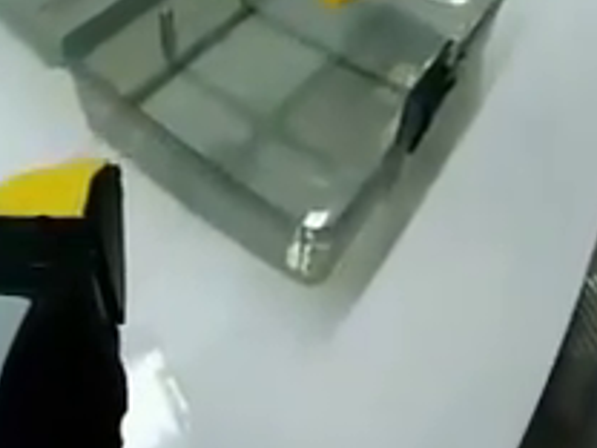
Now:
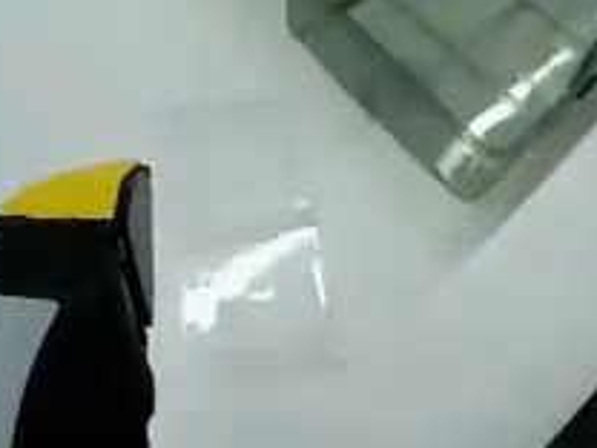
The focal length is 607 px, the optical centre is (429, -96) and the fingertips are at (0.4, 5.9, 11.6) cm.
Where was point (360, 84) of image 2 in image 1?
[170, 176]
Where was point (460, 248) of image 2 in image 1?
[313, 336]
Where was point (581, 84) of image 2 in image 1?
[408, 136]
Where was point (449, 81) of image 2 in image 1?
[264, 158]
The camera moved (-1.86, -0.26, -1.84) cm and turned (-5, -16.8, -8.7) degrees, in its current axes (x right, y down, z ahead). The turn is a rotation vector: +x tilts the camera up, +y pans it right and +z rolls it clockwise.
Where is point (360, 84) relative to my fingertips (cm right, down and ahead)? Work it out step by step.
Match in image 1: (170, 176)
Lens distortion: too large to triangulate
Depth by eye: about 22.2 cm
Right of the camera: about -2.6 cm
Down from the camera: about 6.8 cm
Offset = (right, down, depth) - fingertips = (-2.6, 6.8, 22.2) - (0.4, 5.9, 11.6) = (-3.0, 0.9, 10.6) cm
Would closing now pinch that exact spot? no
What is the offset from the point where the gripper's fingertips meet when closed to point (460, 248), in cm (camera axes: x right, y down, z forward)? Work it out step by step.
Match in image 1: (313, 336)
Lens distortion: too large to triangulate
Depth by eye: about 19.4 cm
Right of the camera: about 1.1 cm
Down from the camera: about 12.4 cm
Offset = (right, down, depth) - fingertips = (1.1, 12.4, 19.4) - (0.4, 5.9, 11.6) = (0.7, 6.5, 7.8) cm
Would closing now pinch that exact spot? no
